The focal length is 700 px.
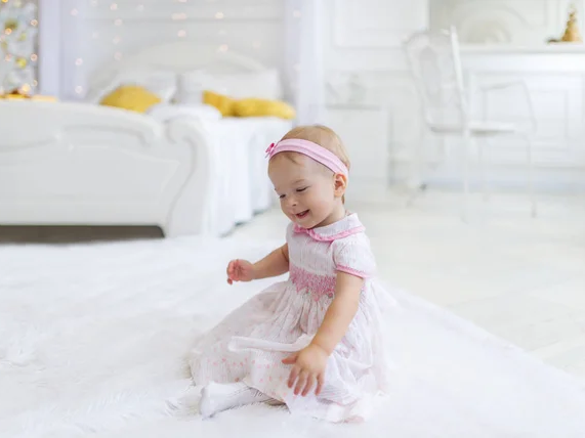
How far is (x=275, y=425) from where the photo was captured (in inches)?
42.3

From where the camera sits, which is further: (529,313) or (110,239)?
(110,239)

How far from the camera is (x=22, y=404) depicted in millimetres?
1176

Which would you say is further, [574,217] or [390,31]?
[390,31]

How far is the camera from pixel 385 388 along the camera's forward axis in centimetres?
123

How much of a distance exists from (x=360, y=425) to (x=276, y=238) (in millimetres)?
2001

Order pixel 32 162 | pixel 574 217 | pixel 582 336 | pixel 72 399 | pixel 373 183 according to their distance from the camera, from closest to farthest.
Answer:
pixel 72 399 < pixel 582 336 < pixel 32 162 < pixel 574 217 < pixel 373 183

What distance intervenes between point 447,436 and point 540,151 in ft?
14.0

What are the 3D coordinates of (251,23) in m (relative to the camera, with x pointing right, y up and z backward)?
(-0.29, 1.39, -4.93)

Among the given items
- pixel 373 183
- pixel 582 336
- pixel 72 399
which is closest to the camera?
pixel 72 399

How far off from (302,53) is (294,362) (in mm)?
3649

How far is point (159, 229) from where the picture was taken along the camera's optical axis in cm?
325

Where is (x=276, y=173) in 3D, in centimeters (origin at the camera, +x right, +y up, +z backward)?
(-3, 8, -119)

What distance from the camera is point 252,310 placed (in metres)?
1.36

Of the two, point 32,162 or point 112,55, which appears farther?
point 112,55

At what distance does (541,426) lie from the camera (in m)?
1.12

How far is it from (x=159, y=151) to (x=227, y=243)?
1.58ft

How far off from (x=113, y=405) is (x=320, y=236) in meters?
0.45

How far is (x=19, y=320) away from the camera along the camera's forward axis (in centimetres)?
167

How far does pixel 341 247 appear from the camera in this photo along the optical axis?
1190 mm

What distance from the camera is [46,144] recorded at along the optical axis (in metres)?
2.81

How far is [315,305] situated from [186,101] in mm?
3288

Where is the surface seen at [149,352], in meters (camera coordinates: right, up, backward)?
(-0.30, -0.28, -1.44)
